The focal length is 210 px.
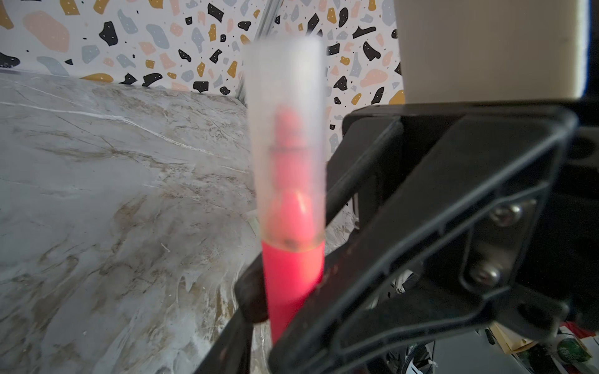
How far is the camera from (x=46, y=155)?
0.296m

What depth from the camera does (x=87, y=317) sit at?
0.213 metres

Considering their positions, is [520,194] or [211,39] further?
[211,39]

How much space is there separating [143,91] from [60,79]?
5.41 inches

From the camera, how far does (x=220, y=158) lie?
49.4cm

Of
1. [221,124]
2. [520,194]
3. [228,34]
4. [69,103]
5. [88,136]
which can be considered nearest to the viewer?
[520,194]

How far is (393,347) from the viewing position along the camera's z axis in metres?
0.061

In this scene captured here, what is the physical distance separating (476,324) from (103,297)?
32.0cm

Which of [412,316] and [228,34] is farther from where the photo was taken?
[228,34]

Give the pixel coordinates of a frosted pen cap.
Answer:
(286, 129)

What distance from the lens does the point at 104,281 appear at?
0.238 m

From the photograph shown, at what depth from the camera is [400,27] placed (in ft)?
0.258

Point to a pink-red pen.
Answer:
(292, 275)

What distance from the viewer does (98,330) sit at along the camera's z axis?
0.211m

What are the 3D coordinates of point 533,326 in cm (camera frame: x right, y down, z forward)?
(7.5, 3.8, 6.7)

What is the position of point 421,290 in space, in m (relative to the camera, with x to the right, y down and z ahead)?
(0.044, 0.031, 0.074)

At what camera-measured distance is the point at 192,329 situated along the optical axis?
0.251 metres

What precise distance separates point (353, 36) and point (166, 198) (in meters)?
0.622

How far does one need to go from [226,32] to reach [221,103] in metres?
0.187
